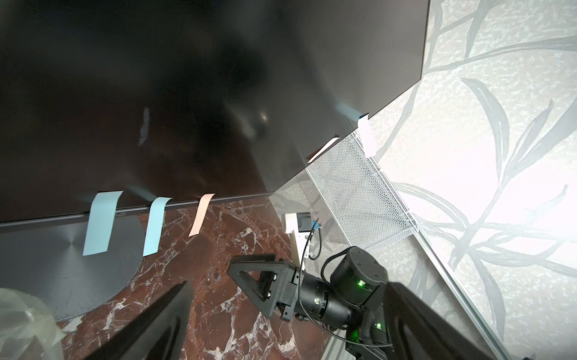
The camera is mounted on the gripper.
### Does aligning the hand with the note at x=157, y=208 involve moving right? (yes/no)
No.

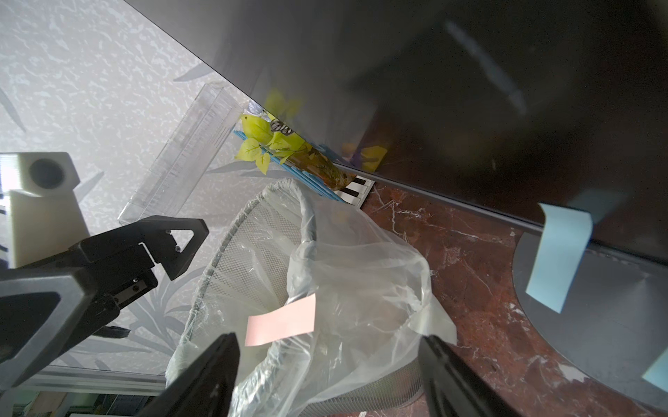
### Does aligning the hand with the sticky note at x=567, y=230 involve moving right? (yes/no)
Yes.

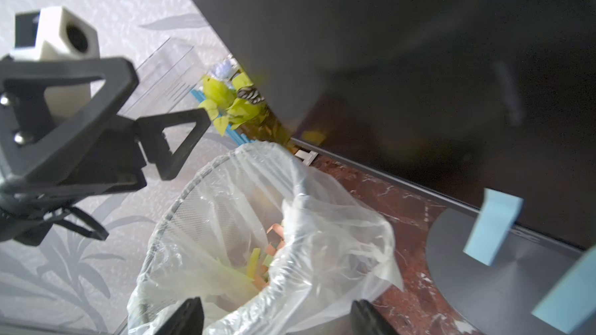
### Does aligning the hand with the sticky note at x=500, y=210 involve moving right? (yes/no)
Yes.

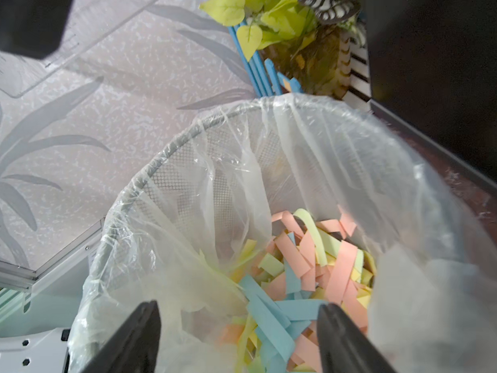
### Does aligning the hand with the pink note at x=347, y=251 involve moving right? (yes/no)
Yes.

